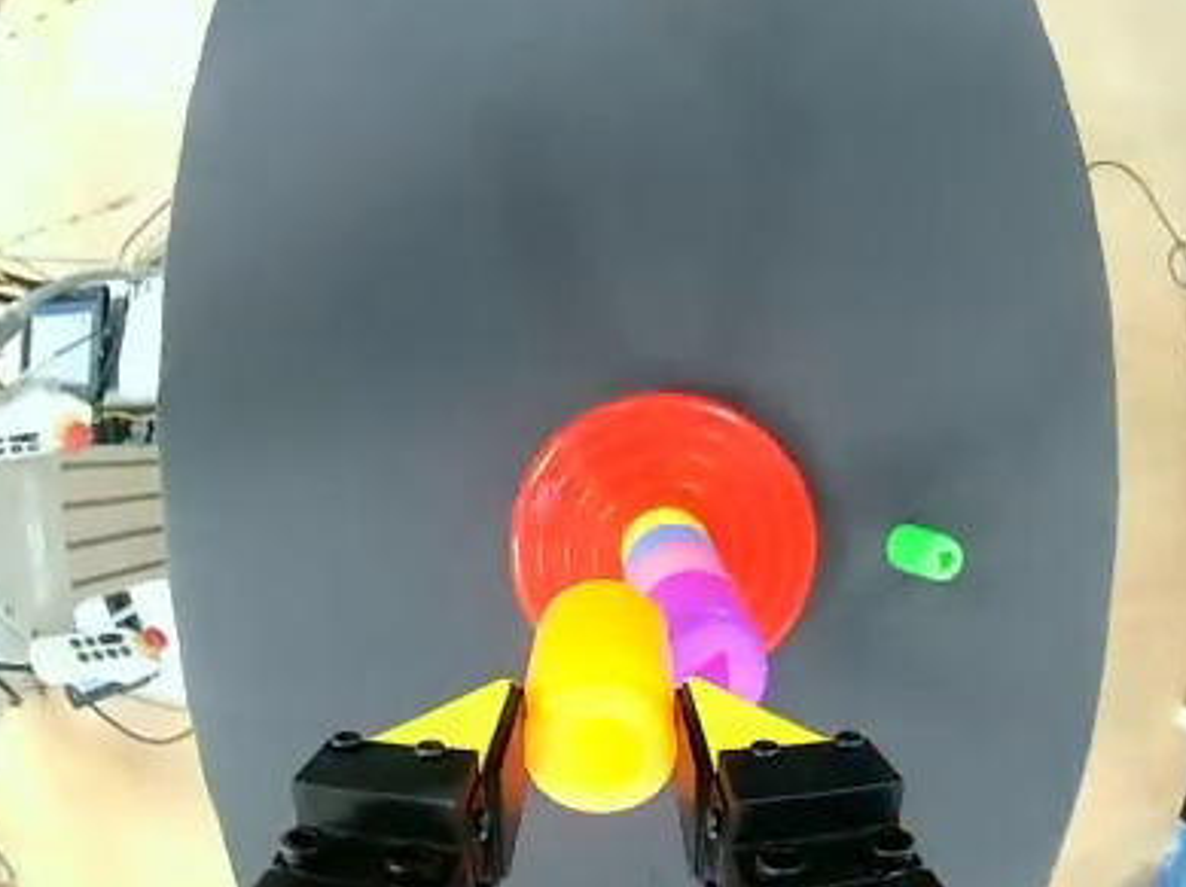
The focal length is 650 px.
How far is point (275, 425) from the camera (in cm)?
36.5
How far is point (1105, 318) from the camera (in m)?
0.365
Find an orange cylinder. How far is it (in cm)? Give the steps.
Position in the image: (602, 699)
Opposite edges: (525, 696), (672, 696)
Size in pixels = 672 - 525 = 147 px
Real size ≈ 2.6 cm
Distance from the camera = focal length * real size / size in pixels = 650 * 2.6 / 147 = 11.5 cm
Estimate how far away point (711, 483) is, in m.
0.344
